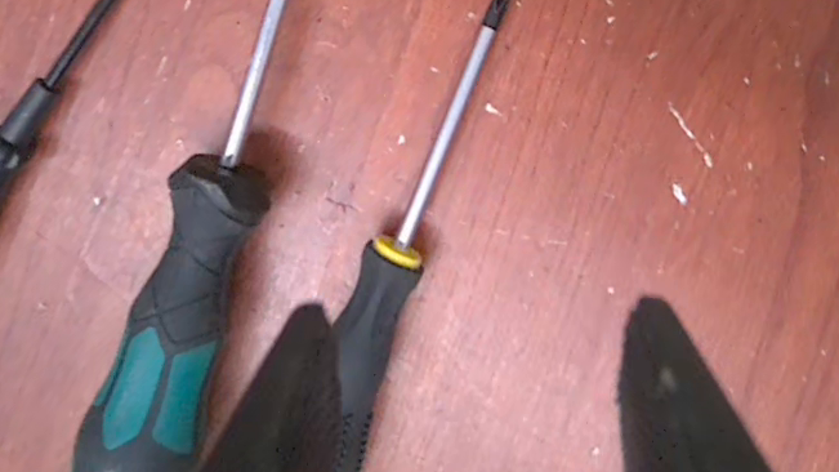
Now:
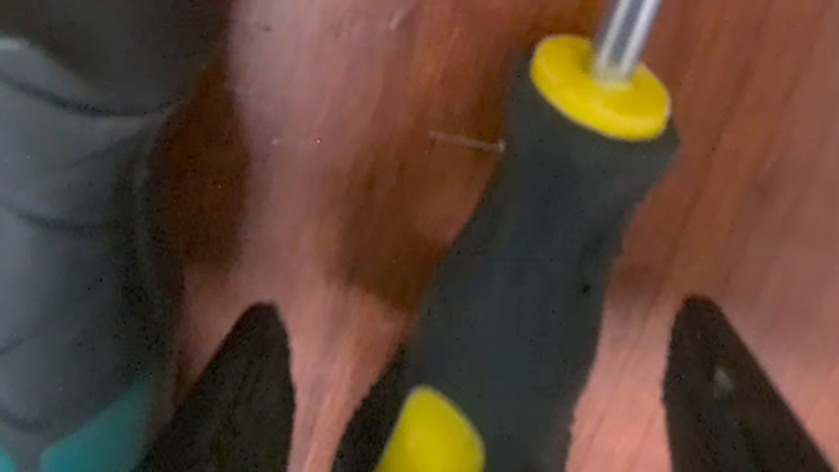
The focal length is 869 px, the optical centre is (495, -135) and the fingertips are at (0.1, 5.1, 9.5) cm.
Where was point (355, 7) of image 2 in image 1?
[317, 220]
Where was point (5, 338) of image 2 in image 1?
[177, 303]
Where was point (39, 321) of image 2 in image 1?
[190, 300]
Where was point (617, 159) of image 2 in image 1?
[401, 274]
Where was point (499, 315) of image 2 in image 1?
[347, 336]
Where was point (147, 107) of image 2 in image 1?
[247, 223]
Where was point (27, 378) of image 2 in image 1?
[179, 322]
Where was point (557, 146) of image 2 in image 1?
[379, 267]
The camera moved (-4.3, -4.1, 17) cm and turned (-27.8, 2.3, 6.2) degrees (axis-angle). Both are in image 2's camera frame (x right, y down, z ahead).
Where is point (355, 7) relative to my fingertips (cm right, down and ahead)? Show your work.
In image 1: (317, 220)
Lens distortion: small, but non-square pixels can throw off triangulation
Estimated depth ≈ 9.4 cm
Right of the camera = (x - centre x) · depth / focal length = (355 - 495) · 9.4 / 869 = -1.5 cm
Down from the camera = (y - centre y) · depth / focal length = (7 - (-135)) · 9.4 / 869 = 1.5 cm
Offset = (right, down, depth) - fingertips = (-1.5, 1.5, 9.4) - (0.1, 5.1, 9.5) = (-1.6, -3.6, -0.1) cm
If I closed now, would that point be between the fingertips? no
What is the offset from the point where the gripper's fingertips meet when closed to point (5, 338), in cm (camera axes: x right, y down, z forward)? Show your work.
In image 1: (177, 303)
Lens distortion: small, but non-square pixels can throw off triangulation
Estimated depth ≈ 8.0 cm
Right of the camera ≈ -4.5 cm
Down from the camera ≈ 4.1 cm
Offset = (right, down, depth) - fingertips = (-4.5, 4.1, 8.0) - (0.1, 5.1, 9.5) = (-4.6, -1.0, -1.5) cm
If I closed now, would that point be between the fingertips? maybe
